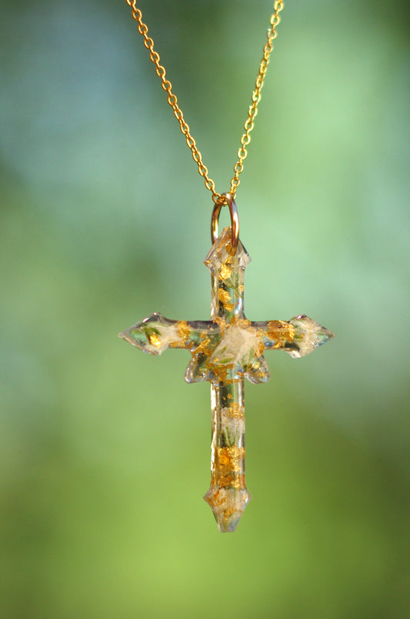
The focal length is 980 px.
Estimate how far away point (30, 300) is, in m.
0.178
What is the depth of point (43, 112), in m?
0.179
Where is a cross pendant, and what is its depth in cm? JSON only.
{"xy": [228, 366], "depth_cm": 13.5}
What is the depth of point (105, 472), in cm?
18.0
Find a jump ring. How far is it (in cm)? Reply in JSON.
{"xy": [233, 220], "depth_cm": 13.4}
